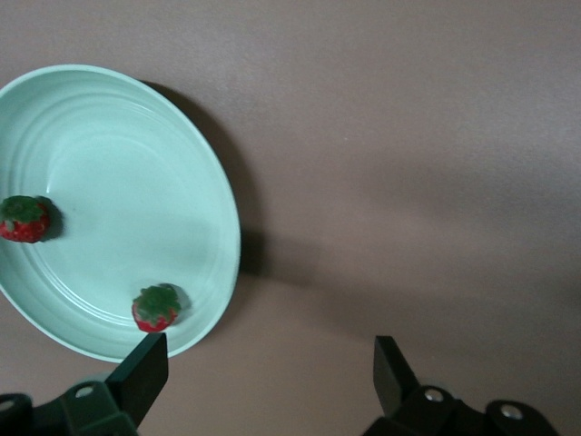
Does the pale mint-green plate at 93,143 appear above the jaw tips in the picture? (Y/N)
Y
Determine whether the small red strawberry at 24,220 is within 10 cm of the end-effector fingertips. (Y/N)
N
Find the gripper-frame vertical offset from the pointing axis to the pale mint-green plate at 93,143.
up: 4.3 in
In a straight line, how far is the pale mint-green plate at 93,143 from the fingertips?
approx. 7.2 in
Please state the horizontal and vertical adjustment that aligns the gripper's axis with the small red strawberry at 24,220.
left: 6.7 in and up: 2.2 in
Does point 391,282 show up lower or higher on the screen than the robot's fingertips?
higher
